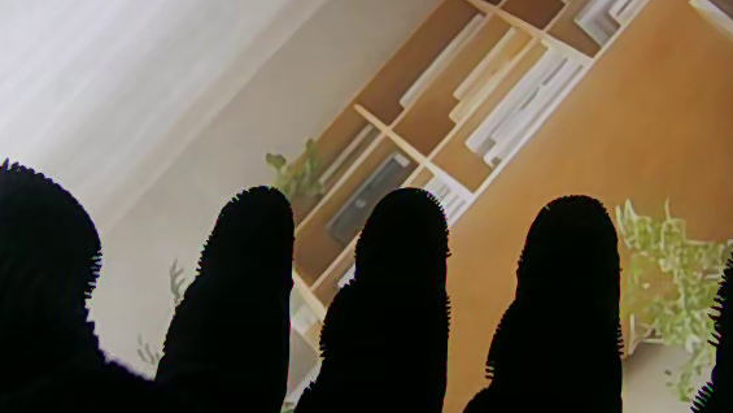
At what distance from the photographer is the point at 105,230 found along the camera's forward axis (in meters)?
0.513

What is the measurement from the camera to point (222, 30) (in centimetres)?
50.4

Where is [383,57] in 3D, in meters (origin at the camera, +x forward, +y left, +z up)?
(0.500, -0.012, 0.107)

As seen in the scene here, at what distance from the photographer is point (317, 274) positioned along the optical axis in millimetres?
508

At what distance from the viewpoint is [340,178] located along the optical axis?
0.504m

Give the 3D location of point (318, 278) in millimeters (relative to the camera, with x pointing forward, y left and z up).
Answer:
(507, 34, -49)

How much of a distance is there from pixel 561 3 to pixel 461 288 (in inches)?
8.46

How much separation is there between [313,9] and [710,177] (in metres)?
0.307

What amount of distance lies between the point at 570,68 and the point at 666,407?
250 millimetres

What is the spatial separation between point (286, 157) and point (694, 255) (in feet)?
0.973

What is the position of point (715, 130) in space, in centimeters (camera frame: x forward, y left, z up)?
(49.8, -24.7, 5.5)

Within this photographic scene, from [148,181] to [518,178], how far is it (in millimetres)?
263

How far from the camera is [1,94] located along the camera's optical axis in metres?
0.513

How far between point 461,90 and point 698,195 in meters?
0.184

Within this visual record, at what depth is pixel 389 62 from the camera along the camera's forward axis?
19.65 inches

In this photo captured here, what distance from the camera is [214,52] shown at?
1.654ft

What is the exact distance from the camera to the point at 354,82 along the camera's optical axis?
0.501m

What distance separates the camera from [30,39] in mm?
511
